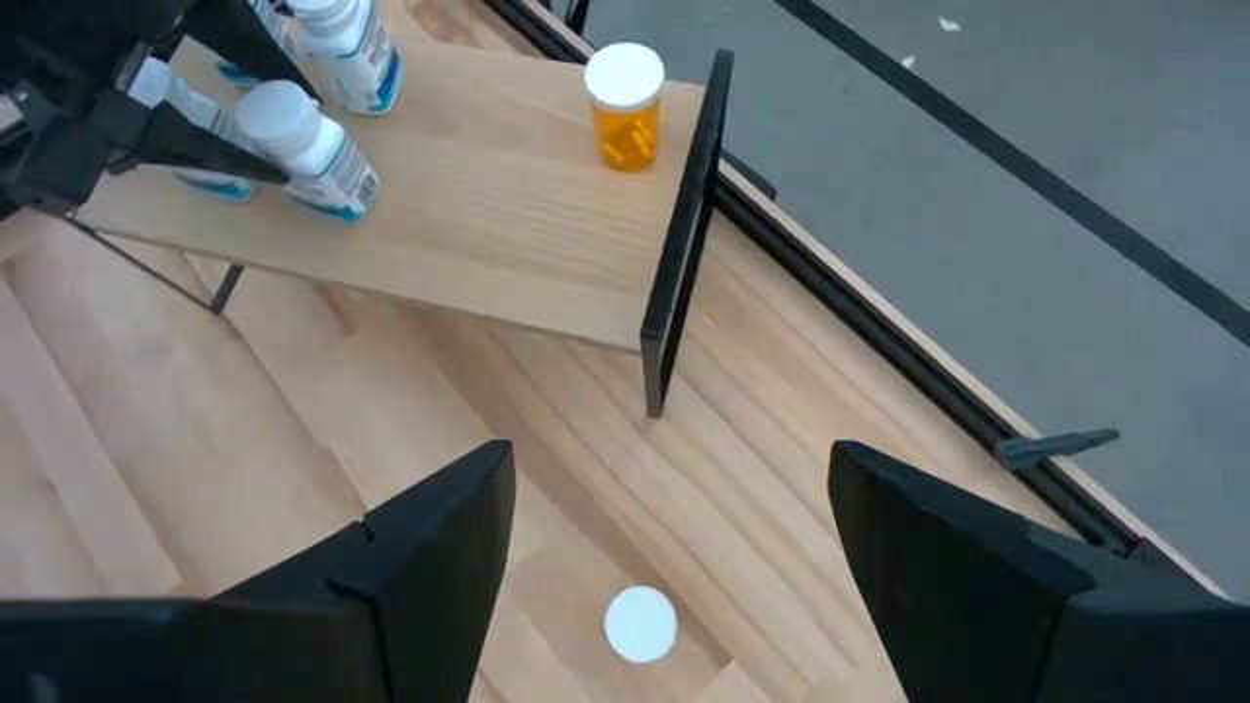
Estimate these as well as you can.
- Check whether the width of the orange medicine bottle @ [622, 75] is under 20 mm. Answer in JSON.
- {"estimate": false}
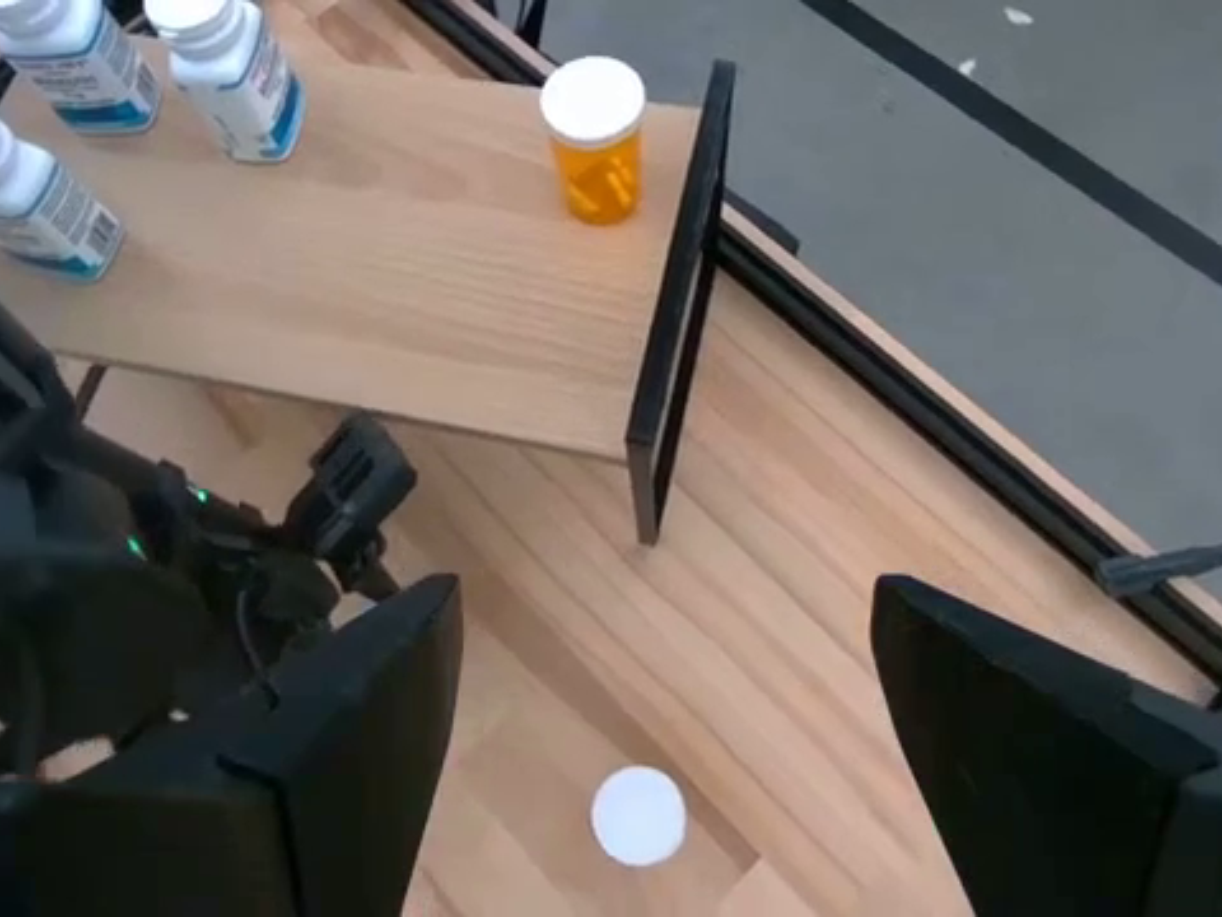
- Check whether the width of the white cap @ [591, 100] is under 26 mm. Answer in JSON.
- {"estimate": false}
